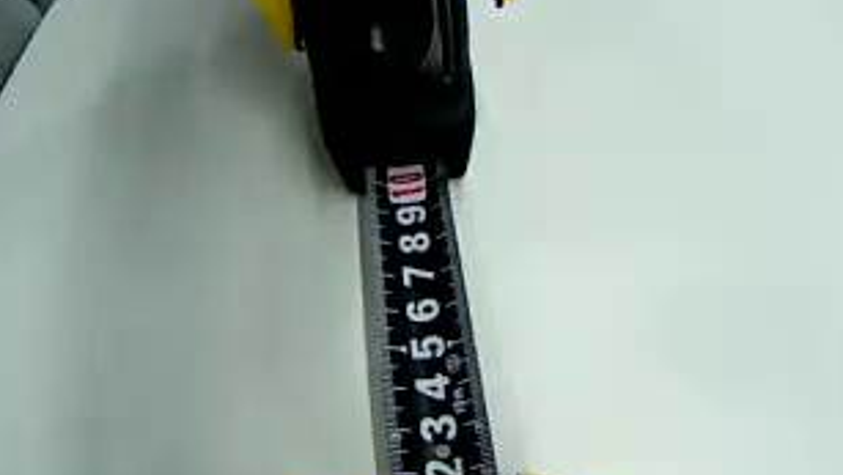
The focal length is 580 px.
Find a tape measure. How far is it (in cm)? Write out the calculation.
Pixel: (429, 404)
Edge pixels: (370, 377), (476, 359)
Size in the image = √((476 − 370)² + (377 − 359)²) = 108 px
Physical size ≈ 2.5 cm
Distance from the camera = focal length × physical size ÷ size in the image = 580 × 2.5 ÷ 108 = 13.4 cm
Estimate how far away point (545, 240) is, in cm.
16.3
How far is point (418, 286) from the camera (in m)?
0.144
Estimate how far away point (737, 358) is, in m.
0.138
